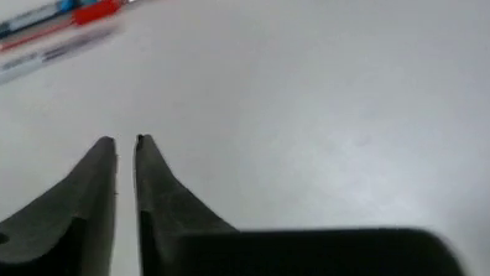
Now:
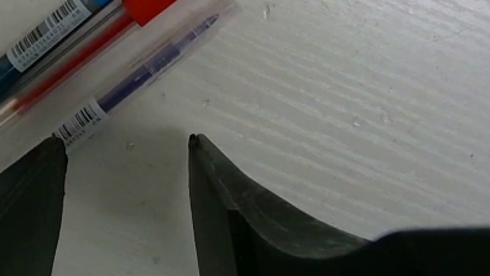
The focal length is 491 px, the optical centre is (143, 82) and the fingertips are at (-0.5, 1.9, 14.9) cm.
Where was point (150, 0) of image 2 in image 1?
[84, 16]
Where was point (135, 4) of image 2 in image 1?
[77, 16]
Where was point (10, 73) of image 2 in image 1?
[7, 30]
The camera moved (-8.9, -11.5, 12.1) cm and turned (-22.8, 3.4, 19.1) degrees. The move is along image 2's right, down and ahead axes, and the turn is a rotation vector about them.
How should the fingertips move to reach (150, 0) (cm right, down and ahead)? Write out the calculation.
Match in image 1: (84, 16)
Lens distortion: small
Corrected for the turn = (84, 16) rotated by (22.8, -3.4, -19.1) degrees = (-13, -171)
Parallax in y = -171 - 0 = -171 px
Pixels from centre = -171 - 82 = -253 px
Depth = (focal length × move down - pixels from centre × move ahead) / parallax = (491 × (-11.5) - (-253) × 12.1) / (-171) = (-5646.5 - (-3061.3)) / (-171) = -2585.2 / (-171) = 15.1 cm
Right of the camera = (x - centre x) × depth / focal length = (150 - 143) × 15.1 / 491 = 0.2 cm
Down from the camera = (y - centre y) × depth / focal length = (0 - 82) × 15.1 / 491 = -2.5 cm
Offset = (right, down, depth) - fingertips = (0.2, -2.5, 15.1) - (-0.5, 1.9, 14.9) = (0.7, -4.4, 0.2) cm
Between the fingers? no
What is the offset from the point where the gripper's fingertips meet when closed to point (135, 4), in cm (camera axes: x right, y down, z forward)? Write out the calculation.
Match in image 1: (77, 16)
Lens distortion: small
Corrected for the turn = (77, 16) rotated by (22.8, -3.4, -19.1) degrees = (-21, -168)
Parallax in y = -168 - 4 = -172 px
Pixels from centre = -168 - 82 = -250 px
Depth = (focal length × move down - pixels from centre × move ahead) / parallax = (491 × (-11.5) - (-250) × 12.1) / (-172) = (-5646.5 - (-3025)) / (-172) = -2621.5 / (-172) = 15.2 cm
Right of the camera = (x - centre x) × depth / focal length = (135 - 143) × 15.2 / 491 = -0.2 cm
Down from the camera = (y - centre y) × depth / focal length = (4 - 82) × 15.2 / 491 = -2.4 cm
Offset = (right, down, depth) - fingertips = (-0.2, -2.4, 15.2) - (-0.5, 1.9, 14.9) = (0.3, -4.3, 0.3) cm
Between the fingers? no
